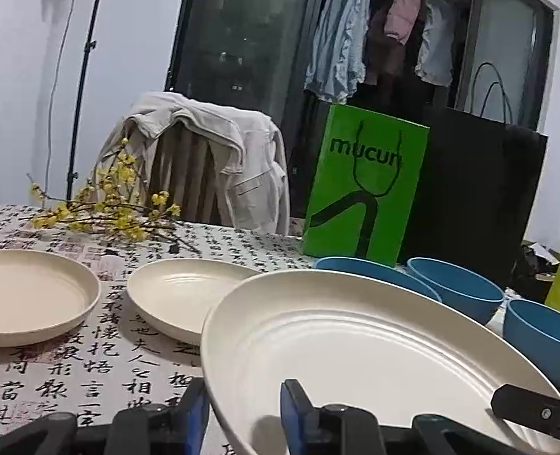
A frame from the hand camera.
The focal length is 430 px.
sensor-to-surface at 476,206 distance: 762 millimeters
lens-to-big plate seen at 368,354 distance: 213 millimeters
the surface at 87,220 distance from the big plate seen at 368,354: 584 millimeters
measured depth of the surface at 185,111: 1338 millimeters
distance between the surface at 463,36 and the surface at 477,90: 636 millimeters
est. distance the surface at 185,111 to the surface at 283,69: 1027 millimeters
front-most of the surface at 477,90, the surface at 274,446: the surface at 274,446
